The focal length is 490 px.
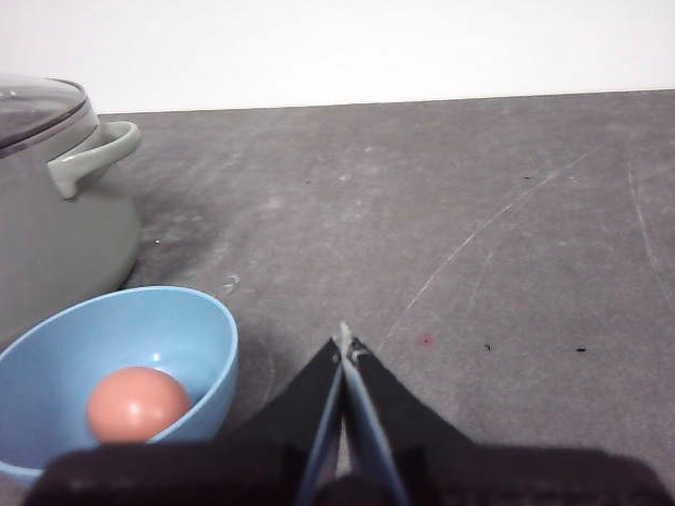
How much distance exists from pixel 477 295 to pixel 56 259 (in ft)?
0.895

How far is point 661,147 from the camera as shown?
0.514 meters

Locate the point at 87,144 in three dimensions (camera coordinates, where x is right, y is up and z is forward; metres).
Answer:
(-0.161, 0.070, 0.321)

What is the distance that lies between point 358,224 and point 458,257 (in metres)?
0.101

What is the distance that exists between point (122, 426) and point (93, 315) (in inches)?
2.96

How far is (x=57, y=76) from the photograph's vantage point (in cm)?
82.3

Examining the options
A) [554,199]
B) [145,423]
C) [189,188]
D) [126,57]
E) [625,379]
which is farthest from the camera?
[126,57]

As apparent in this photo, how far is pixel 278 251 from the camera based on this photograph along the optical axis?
41.6 cm

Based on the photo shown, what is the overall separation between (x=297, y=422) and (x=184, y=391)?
0.605 feet

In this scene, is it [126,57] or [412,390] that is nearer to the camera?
[412,390]

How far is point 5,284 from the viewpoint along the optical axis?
0.283 m

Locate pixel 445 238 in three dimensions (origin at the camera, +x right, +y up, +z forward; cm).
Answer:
(9.0, 1.2, 40.7)

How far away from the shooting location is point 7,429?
22.9 cm

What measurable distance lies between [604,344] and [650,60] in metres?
0.547

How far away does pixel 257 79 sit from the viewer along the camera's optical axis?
2.535 feet

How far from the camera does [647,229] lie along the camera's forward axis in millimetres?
388

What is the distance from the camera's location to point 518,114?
0.647 m

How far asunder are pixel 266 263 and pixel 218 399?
193 mm

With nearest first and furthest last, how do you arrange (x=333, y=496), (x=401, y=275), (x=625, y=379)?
1. (x=333, y=496)
2. (x=625, y=379)
3. (x=401, y=275)

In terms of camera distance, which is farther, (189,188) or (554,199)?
(189,188)

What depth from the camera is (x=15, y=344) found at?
0.827 feet

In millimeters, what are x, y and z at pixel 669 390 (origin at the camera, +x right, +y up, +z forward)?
(176, -73, 258)
